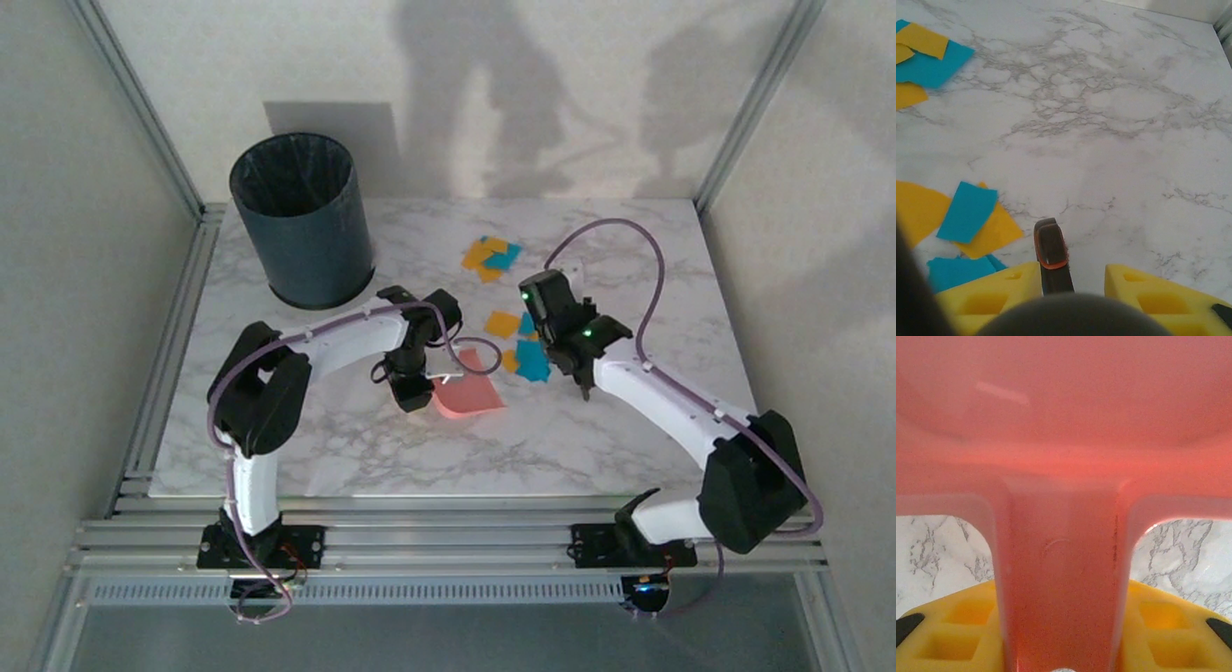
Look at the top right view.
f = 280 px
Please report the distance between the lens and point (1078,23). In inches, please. The camera is separated from point (1078,23) by 16.3 inches.
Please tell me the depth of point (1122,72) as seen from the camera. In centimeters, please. Point (1122,72) appears at a camera distance of 39.3 centimeters.
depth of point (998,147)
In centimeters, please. Seen from the camera, point (998,147) lies at a depth of 29.5 centimeters.
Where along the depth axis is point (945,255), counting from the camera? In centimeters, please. The range from the camera to point (945,255) is 23.9 centimeters.
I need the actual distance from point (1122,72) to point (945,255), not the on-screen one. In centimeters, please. Straight-line distance, point (1122,72) to point (945,255): 32.2 centimeters.
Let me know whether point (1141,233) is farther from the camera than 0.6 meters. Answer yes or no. No.
